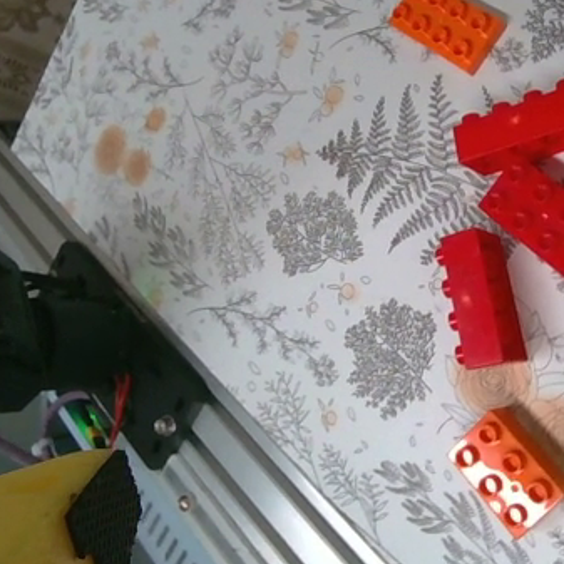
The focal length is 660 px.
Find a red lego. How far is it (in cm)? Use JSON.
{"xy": [484, 322], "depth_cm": 29.5}
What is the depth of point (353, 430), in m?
0.36
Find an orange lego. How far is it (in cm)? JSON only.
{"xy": [437, 17], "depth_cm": 35.7}
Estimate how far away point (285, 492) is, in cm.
38.1
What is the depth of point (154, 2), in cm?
51.9
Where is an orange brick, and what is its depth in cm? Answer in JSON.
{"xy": [507, 466], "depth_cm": 28.9}
